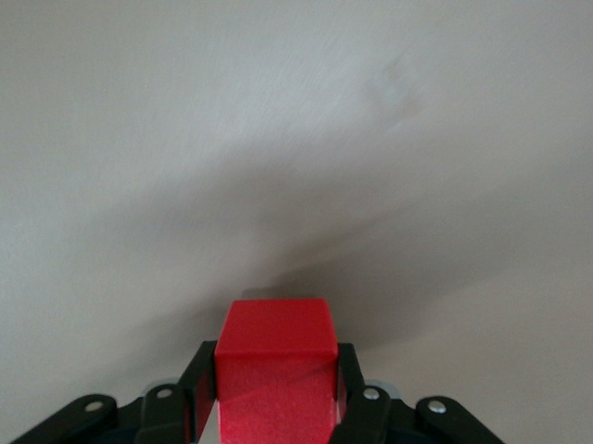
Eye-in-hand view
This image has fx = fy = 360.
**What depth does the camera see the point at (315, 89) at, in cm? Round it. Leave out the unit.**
17

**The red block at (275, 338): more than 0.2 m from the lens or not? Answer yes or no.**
no

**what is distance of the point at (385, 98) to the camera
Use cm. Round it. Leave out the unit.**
17

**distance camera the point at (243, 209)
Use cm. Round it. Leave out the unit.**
18

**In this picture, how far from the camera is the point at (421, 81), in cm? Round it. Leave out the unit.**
17

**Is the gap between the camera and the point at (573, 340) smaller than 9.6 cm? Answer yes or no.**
no

